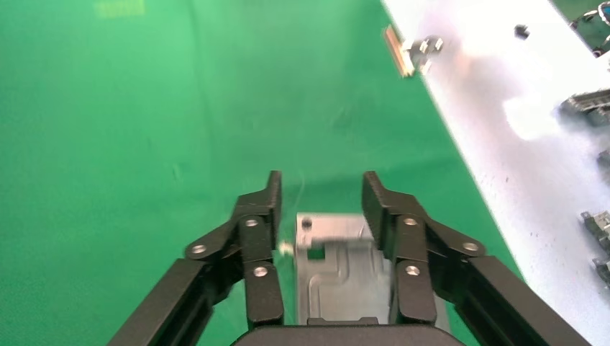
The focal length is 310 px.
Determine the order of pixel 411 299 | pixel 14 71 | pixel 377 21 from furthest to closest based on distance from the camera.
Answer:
pixel 377 21 > pixel 14 71 > pixel 411 299

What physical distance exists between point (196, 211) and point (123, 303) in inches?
3.11

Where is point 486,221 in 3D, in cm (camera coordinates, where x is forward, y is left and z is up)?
(28.1, -16.2, -4.1)

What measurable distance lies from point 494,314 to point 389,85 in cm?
28.3

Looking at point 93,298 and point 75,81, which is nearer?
point 93,298

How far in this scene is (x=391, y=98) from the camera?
1.066 ft

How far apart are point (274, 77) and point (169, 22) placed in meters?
0.130

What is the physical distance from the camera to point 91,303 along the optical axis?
21.1 centimetres

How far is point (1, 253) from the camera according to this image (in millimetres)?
217

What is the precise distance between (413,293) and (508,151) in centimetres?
30.7

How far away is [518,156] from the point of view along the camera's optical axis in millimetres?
323

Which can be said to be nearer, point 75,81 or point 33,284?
point 33,284

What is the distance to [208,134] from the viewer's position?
278 millimetres

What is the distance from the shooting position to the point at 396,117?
12.41 inches

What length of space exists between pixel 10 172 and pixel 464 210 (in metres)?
0.375

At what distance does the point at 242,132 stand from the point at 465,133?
0.227 meters

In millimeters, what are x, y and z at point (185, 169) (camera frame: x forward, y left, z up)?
(262, 101, 6)

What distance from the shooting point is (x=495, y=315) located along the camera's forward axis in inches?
3.37

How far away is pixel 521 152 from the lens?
32.6cm

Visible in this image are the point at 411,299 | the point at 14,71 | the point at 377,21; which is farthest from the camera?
the point at 377,21

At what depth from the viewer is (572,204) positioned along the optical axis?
1.008 feet

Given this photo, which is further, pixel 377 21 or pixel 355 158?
pixel 377 21

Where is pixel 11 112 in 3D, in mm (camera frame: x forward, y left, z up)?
(261, 249, 53)
